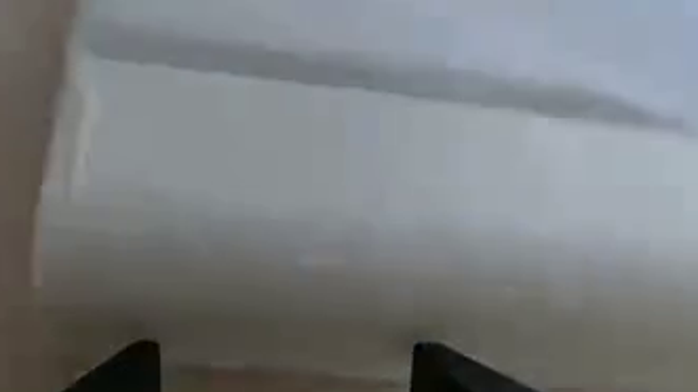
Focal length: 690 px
Q: what depth is pixel (123, 357) at
Options: 44 mm | 91 mm
A: 91 mm
Q: Work out which of pixel (618, 376) and pixel (159, 327) is closer to the camera.
Options: pixel (618, 376) | pixel (159, 327)
A: pixel (159, 327)
Q: What distance is pixel (648, 304) from the camera at?
Options: 147 mm | 294 mm | 73 mm | 590 mm
A: 147 mm
